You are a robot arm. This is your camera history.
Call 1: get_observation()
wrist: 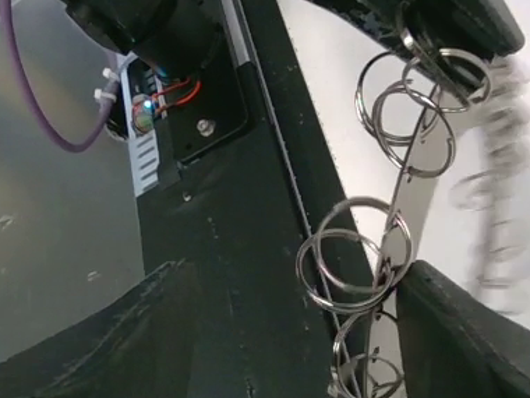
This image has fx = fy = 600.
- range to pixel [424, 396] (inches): 4.5
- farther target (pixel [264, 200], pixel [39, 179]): pixel [39, 179]
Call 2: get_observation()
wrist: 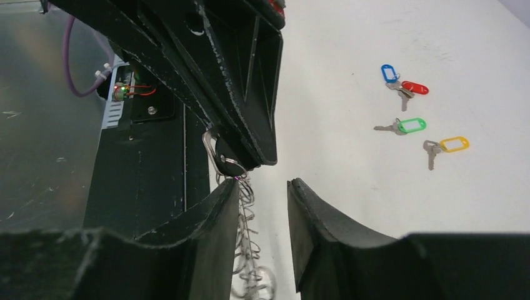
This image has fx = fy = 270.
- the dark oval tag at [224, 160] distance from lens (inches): 5.4
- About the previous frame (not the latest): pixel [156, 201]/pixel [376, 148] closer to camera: pixel [376, 148]
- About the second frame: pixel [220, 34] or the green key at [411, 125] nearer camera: pixel [220, 34]
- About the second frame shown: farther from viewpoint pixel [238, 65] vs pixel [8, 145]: pixel [8, 145]
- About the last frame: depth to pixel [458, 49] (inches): 21.6
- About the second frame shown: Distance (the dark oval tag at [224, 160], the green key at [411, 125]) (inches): 15.8
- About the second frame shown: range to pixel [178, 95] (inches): 5.5
